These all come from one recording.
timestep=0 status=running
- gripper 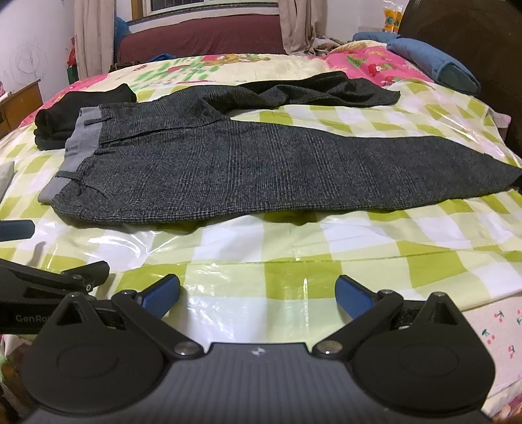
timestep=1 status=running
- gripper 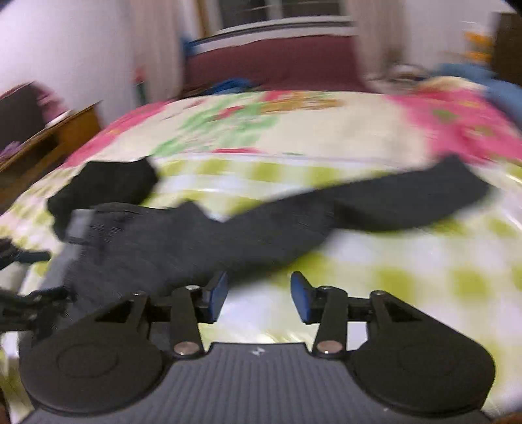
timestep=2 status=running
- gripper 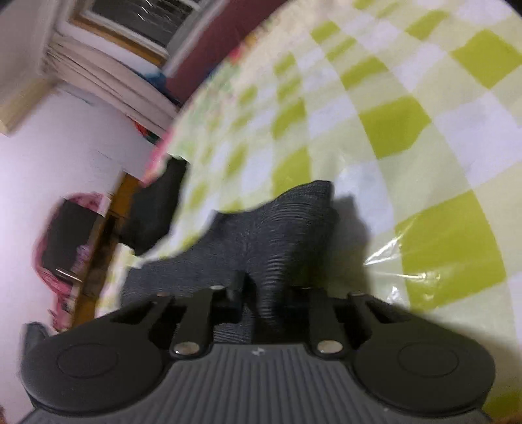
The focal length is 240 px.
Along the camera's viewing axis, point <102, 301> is thirty-seven inches out.
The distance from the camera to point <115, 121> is ninety-one inches.
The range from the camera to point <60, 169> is sixty-nine inches.
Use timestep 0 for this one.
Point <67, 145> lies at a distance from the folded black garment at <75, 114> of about five inches.
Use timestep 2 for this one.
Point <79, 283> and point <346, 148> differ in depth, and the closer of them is point <346, 148>.
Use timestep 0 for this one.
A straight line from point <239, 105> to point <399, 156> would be eleven inches long.
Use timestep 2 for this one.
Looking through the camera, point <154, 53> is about seventy-nine inches away.
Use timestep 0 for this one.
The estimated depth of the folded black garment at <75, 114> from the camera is sixteen inches.
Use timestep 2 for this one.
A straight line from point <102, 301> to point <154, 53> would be ninety-six inches long.
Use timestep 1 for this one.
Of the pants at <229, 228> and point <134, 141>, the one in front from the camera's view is the pants at <229, 228>.
